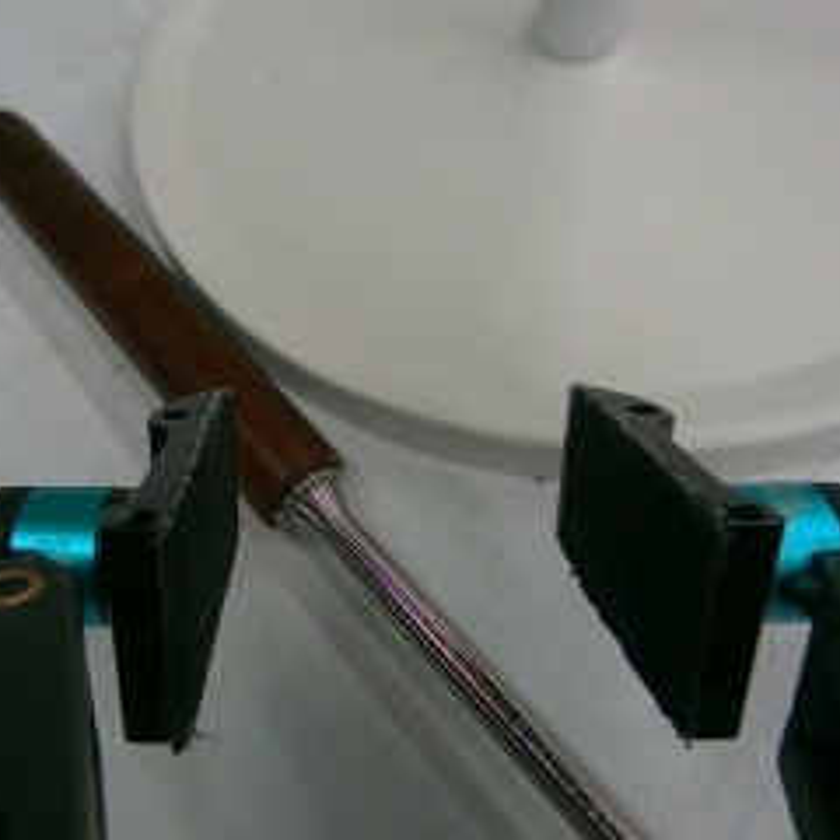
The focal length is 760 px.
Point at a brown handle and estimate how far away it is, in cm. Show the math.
Position in the image: (190, 358)
Edges: (112, 334), (174, 278)
Size in pixels = √((174 − 112)² + (334 − 278)²) = 84 px
Actual size ≈ 1.6 cm
Distance from the camera = focal length × actual size ÷ size in pixels = 760 × 1.6 ÷ 84 = 14.5 cm
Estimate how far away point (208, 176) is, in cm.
16.3
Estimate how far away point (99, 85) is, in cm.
20.0
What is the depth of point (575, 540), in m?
0.095
